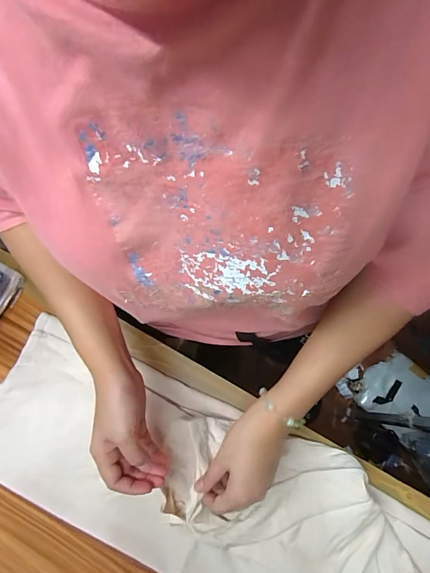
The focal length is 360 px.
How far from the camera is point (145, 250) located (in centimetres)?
25.6

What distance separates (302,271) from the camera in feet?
0.749

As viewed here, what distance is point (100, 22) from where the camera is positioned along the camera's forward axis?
15.8 cm

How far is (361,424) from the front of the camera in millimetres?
1229

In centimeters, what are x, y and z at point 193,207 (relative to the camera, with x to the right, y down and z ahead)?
(-1.2, -4.7, 22.8)

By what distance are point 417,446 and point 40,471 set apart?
688mm

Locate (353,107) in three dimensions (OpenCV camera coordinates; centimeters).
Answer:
(6.1, -7.7, 16.1)

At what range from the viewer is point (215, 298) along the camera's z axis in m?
0.270

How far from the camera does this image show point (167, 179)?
0.720 ft

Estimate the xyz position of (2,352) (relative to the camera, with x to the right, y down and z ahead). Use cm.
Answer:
(-29.2, 9.5, 51.3)

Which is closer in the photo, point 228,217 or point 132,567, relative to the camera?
point 228,217

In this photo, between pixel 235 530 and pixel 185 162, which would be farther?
pixel 235 530

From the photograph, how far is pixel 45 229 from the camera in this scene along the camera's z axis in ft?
0.841

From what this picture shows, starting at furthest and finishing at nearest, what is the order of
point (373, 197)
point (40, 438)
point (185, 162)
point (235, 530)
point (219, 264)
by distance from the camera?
point (40, 438) → point (235, 530) → point (219, 264) → point (185, 162) → point (373, 197)

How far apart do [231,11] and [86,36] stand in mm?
60

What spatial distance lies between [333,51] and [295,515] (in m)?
0.438

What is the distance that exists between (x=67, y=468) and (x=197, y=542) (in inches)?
7.37

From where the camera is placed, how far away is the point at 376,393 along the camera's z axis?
1213 millimetres

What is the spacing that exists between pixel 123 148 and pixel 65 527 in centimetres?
46.2

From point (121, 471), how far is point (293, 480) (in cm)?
19.9

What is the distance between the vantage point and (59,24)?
0.160m

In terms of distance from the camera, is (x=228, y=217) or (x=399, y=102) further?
(x=228, y=217)

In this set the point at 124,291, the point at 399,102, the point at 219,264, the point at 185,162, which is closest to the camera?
the point at 399,102
